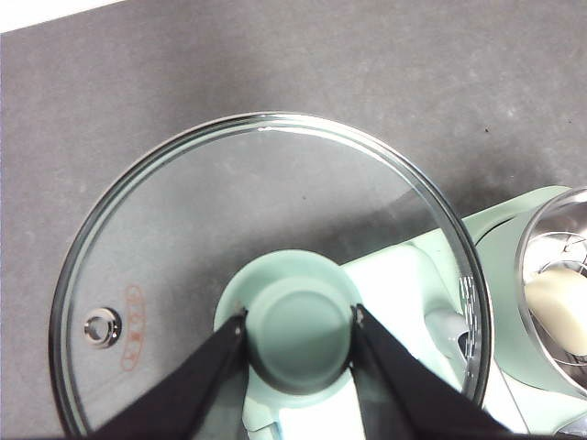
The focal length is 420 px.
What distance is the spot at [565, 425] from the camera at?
13.6 inches
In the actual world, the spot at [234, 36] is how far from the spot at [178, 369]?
18.2 inches
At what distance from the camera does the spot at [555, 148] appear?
18.6 inches
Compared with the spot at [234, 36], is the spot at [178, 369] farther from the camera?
no
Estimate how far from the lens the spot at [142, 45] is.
18.3 inches
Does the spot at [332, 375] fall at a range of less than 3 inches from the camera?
no
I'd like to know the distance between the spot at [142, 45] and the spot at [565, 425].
21.7 inches
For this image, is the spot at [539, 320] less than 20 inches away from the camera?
yes
